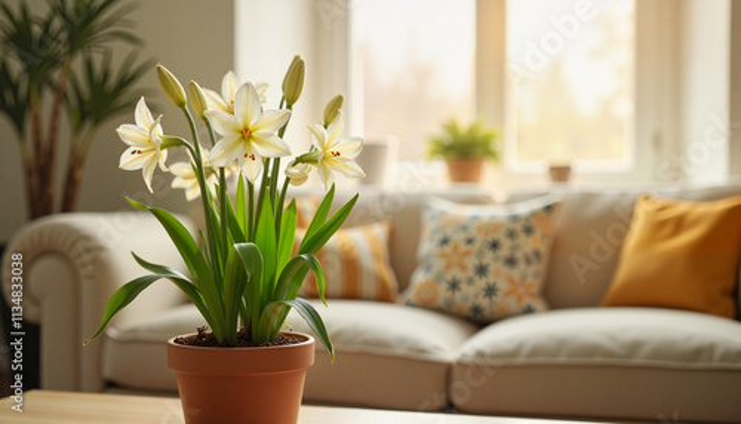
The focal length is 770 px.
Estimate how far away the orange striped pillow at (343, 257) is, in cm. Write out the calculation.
Opposite edges: (299, 292), (398, 292)
Actual span ~ 30.3 cm
Apparent span = 398 - 299 = 99 px
Depth = focal length * actual span / apparent span = 770 * 30.3 / 99 = 235.7 cm
